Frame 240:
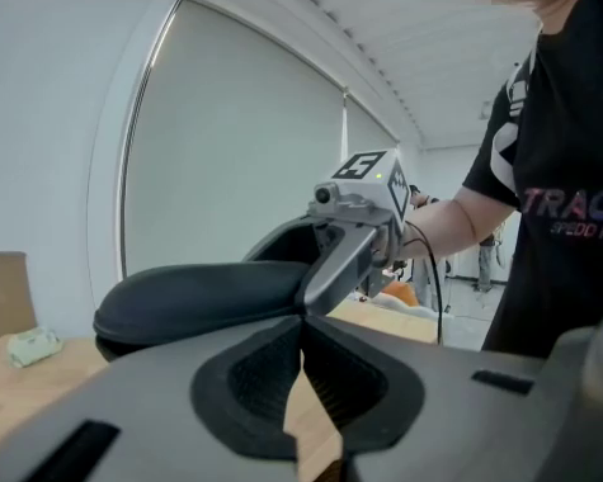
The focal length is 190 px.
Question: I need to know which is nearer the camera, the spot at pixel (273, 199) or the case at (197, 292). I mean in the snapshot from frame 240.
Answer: the case at (197, 292)

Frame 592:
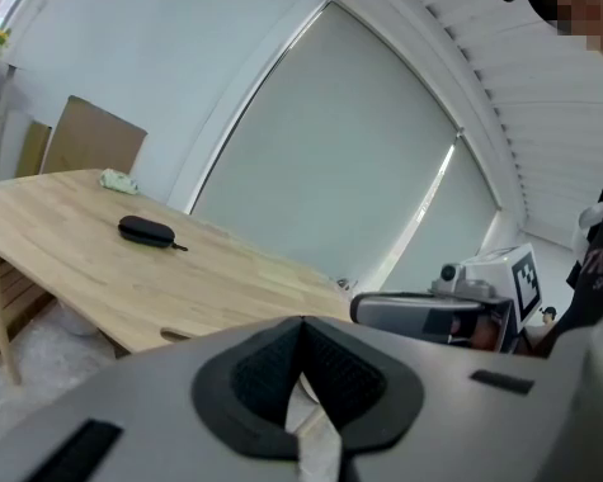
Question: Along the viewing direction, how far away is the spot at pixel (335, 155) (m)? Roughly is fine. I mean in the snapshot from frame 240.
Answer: 1.6 meters

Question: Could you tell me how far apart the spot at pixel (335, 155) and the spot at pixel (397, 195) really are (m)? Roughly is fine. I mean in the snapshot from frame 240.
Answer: 1.6 meters

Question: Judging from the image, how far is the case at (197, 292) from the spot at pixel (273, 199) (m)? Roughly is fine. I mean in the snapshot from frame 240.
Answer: 1.2 meters

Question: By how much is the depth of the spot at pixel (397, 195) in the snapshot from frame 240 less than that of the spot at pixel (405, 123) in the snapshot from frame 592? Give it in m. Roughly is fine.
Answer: 1.1 meters

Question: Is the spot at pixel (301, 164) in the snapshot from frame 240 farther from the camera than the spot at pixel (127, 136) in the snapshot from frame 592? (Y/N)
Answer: Y

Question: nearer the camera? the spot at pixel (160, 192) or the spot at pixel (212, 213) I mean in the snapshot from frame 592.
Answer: the spot at pixel (160, 192)

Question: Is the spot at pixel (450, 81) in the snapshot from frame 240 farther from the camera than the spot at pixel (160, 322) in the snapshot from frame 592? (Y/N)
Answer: Y

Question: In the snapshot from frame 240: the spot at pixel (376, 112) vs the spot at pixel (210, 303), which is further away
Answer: the spot at pixel (376, 112)

